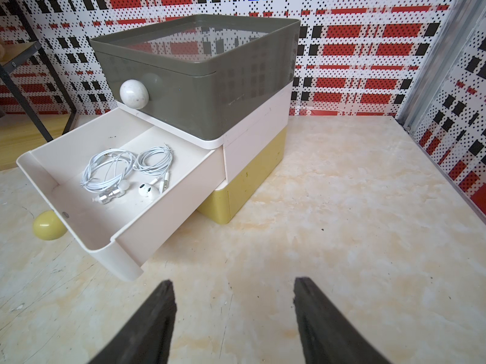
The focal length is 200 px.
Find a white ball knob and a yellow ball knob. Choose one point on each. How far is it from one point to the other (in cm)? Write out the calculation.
White ball knob: pixel (135, 97), depth ≈ 21.9 cm
Yellow ball knob: pixel (49, 229), depth ≈ 20.2 cm
Difference across the image ≈ 14.9 cm
Depth difference = 21.9 − 20.2 = 1.7 cm
Total distance = √(difference across the image² + depth difference²) = √(14.9² + 1.7²) = 15.0 cm
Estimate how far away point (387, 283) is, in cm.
24.7
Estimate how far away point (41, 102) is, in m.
0.621
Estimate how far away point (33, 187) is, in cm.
39.8
